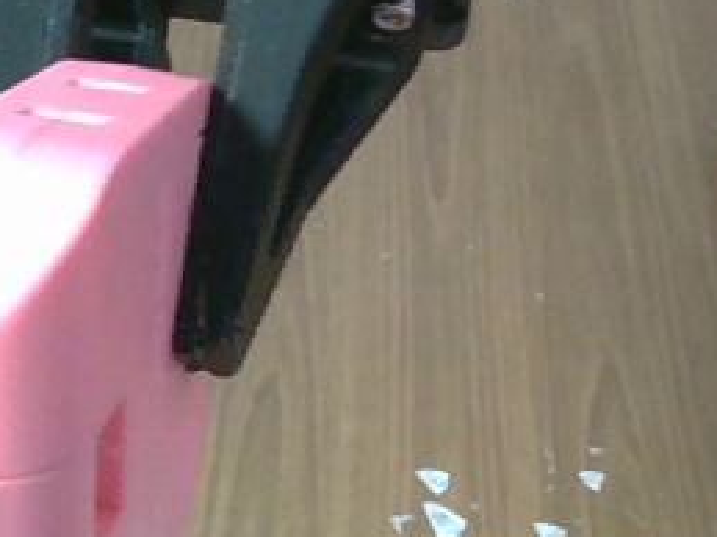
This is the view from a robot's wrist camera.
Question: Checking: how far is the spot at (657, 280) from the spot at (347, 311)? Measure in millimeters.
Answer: 130 millimeters

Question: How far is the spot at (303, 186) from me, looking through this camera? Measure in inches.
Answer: 5.9 inches

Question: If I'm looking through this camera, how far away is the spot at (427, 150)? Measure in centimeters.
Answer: 49.6 centimeters

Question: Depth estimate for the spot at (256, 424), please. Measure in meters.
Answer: 0.418 meters

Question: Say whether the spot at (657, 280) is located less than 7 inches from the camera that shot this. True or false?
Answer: false

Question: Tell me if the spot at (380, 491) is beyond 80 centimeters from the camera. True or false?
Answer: false

